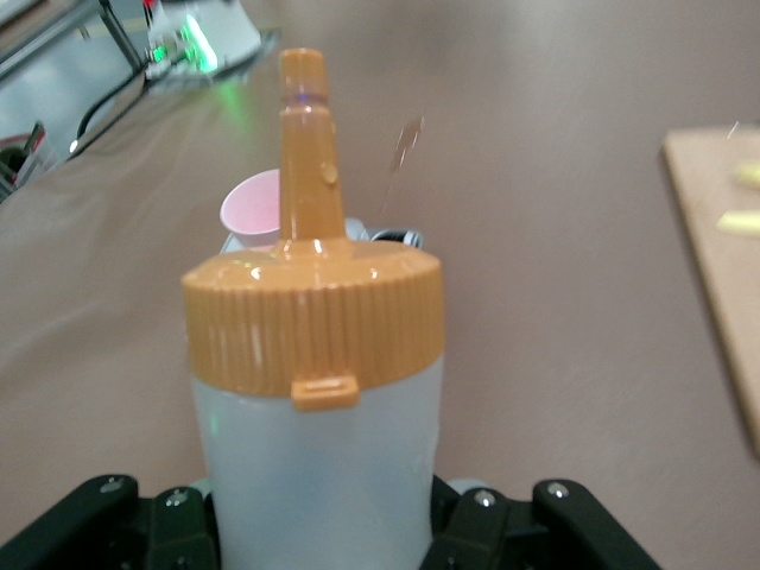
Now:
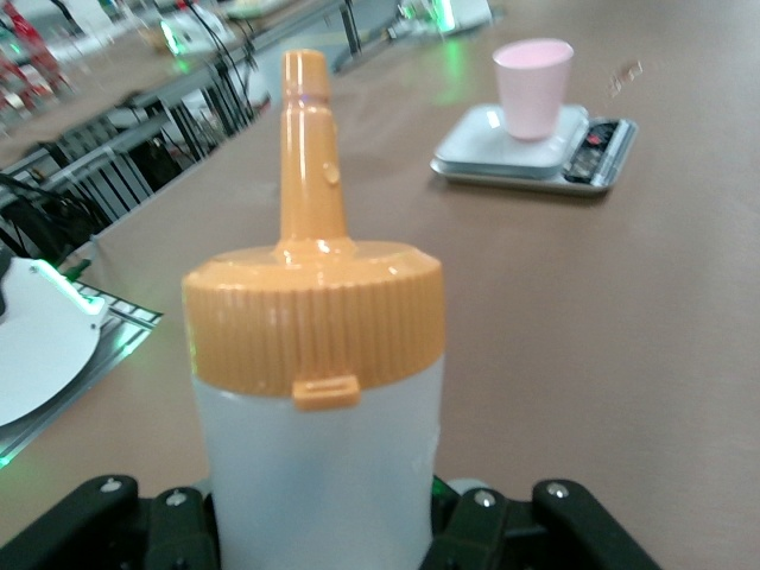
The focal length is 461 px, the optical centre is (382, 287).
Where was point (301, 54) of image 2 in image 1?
moved
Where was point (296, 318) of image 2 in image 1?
moved
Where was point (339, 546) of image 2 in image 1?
moved
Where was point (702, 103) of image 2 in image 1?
[488, 184]
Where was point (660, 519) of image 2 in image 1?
out of view
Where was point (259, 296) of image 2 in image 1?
moved
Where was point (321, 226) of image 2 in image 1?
moved
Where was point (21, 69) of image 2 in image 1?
out of view
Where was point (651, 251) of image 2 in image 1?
[452, 451]
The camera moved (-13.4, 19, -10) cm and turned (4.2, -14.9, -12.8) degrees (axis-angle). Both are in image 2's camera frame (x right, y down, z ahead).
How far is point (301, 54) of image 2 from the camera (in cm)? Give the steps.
Same point in image 1: it moved, so can't triangulate
Depth by eye ≈ 9.8 cm
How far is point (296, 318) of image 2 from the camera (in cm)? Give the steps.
Same point in image 1: it moved, so can't triangulate
Depth by eye ≈ 7.8 cm
